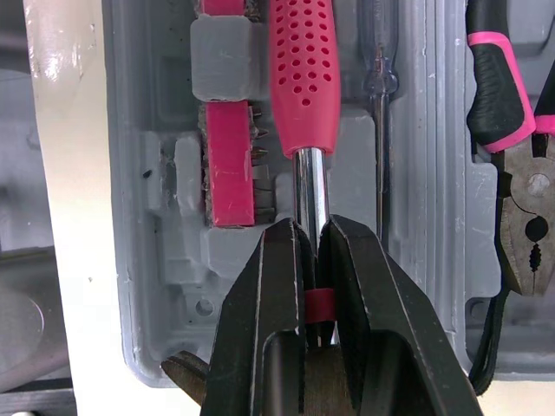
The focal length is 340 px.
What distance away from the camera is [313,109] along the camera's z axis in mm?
97

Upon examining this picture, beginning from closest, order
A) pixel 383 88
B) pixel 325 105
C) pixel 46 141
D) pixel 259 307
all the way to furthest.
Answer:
pixel 259 307 < pixel 325 105 < pixel 383 88 < pixel 46 141

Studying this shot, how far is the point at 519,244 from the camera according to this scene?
12.2 centimetres

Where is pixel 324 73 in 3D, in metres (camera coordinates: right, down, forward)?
(0.014, -0.039, 0.099)

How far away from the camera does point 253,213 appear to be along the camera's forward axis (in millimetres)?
126

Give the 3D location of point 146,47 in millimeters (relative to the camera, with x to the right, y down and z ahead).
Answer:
(-49, -60, 127)

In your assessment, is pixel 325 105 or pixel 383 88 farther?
pixel 383 88

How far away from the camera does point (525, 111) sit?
4.57 inches

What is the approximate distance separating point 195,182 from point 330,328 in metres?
0.07

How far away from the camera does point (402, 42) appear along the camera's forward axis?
0.384 feet

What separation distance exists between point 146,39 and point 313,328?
0.385 ft

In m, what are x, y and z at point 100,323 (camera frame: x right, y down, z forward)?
(-0.082, 0.053, 0.156)

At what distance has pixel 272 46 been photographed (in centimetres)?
10.6

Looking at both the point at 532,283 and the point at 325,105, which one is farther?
the point at 532,283

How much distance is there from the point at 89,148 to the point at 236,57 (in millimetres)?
80

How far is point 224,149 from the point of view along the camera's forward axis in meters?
0.12

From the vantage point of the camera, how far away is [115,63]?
117 millimetres

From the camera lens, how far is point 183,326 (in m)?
0.14

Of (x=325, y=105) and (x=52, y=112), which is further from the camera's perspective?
(x=52, y=112)

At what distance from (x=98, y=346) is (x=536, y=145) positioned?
0.20 m

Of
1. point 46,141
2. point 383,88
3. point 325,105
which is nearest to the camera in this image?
point 325,105

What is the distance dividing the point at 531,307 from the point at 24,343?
0.29 meters
